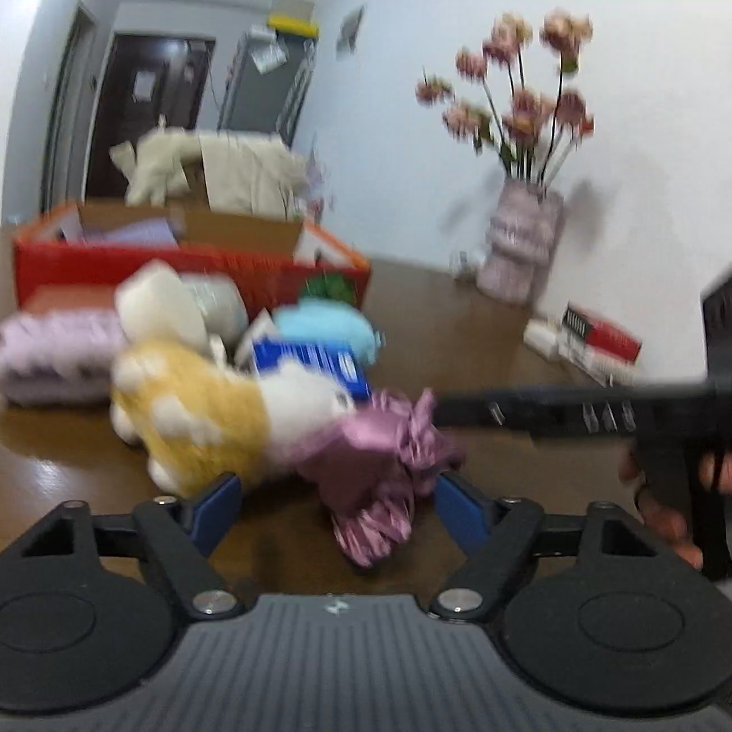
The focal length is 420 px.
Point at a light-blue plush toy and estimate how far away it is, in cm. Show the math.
Pixel: (320, 321)
Edge pixels: (276, 309), (381, 342)
Span in pixels = √((381 - 276)² + (342 - 309)²) = 110 px
True span ≈ 9.2 cm
Depth = focal length × true span / span in pixels = 420 × 9.2 / 110 = 35.1 cm
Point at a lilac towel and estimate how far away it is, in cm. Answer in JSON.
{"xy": [54, 357], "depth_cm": 19.5}
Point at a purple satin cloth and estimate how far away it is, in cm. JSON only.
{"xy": [383, 458], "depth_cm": 16.3}
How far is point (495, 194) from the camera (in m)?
0.882
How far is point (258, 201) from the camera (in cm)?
110.3
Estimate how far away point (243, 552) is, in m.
0.170
